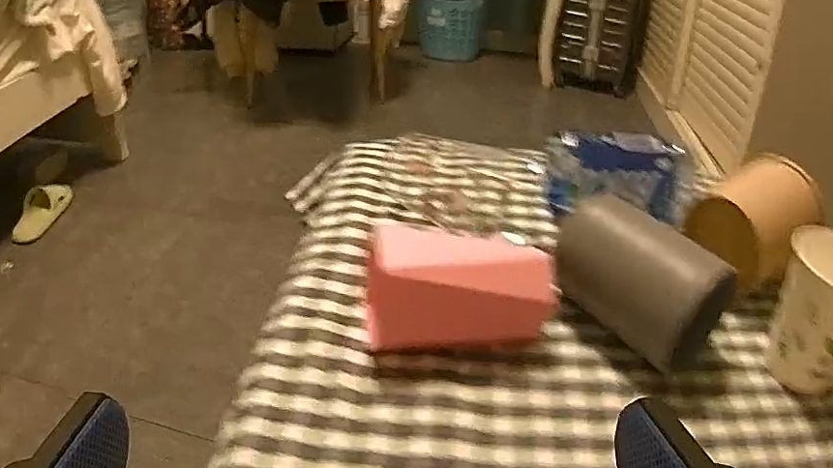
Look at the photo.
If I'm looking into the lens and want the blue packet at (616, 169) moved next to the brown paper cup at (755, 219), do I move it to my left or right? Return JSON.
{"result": "left"}
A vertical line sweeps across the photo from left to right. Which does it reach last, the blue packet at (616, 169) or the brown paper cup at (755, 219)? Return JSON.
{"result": "the brown paper cup"}
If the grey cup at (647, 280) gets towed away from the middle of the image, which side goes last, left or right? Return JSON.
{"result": "left"}
